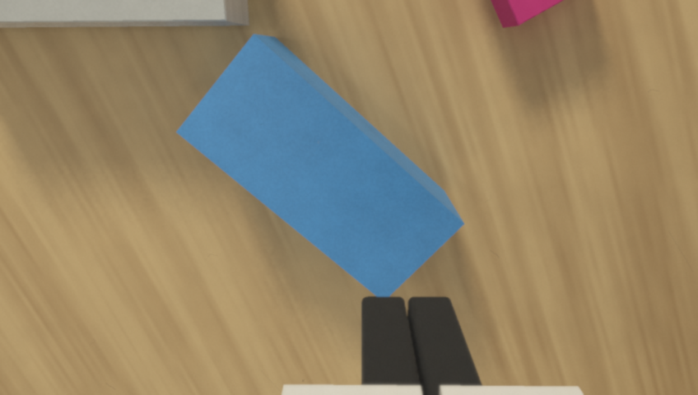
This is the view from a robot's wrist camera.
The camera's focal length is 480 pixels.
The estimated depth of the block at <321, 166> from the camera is 13.7 cm.
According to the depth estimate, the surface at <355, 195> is 14.0 cm from the camera.
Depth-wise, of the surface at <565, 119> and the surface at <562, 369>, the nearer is the surface at <565, 119>.
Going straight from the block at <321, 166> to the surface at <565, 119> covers 9.0 cm.
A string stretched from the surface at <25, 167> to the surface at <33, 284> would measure 4.8 cm.
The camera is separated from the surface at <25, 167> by 17.5 cm.
